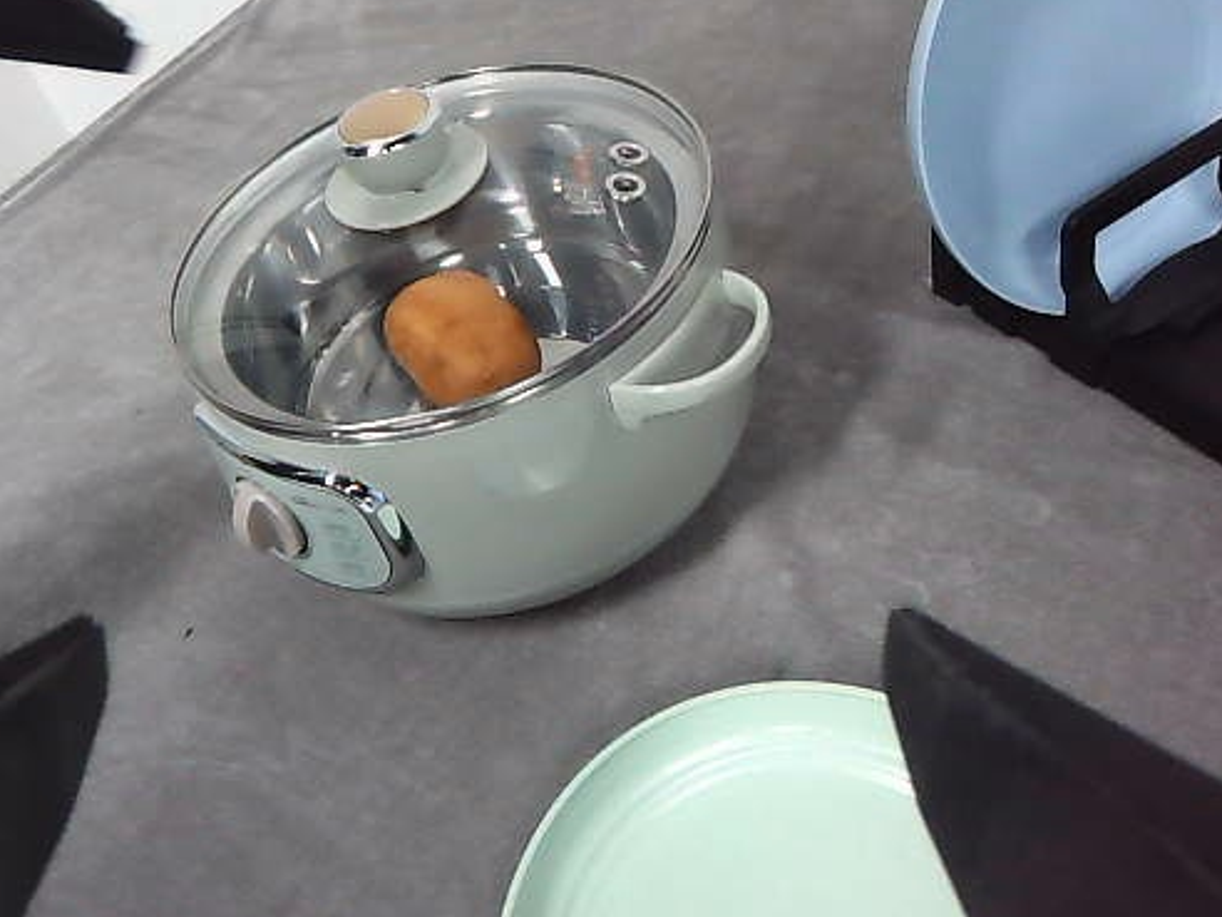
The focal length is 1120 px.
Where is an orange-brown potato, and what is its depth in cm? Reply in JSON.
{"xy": [455, 334], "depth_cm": 49.0}
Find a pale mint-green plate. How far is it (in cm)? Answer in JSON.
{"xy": [741, 841], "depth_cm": 39.3}
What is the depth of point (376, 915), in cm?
41.9
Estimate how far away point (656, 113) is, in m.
0.493
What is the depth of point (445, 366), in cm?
48.9
